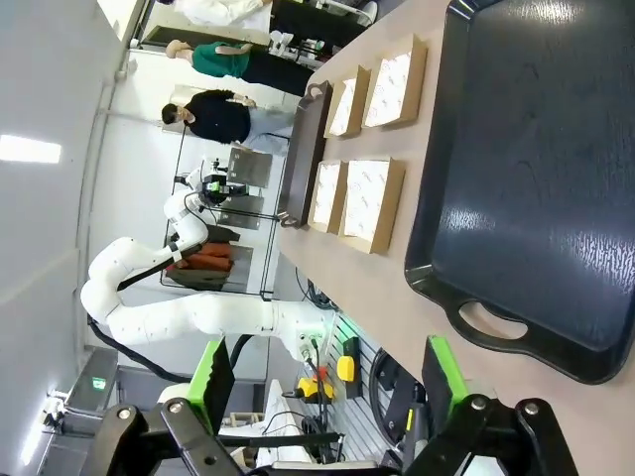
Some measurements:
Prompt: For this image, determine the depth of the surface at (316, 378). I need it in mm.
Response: 965 millimetres.

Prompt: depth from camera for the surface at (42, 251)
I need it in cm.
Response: 238.8 centimetres.

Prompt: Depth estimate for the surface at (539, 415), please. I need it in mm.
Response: 84 millimetres.

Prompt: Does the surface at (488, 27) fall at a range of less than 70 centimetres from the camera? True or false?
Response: True.

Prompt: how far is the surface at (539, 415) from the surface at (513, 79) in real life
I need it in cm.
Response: 34.4 centimetres.

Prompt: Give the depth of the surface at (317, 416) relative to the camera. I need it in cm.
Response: 95.4 centimetres.

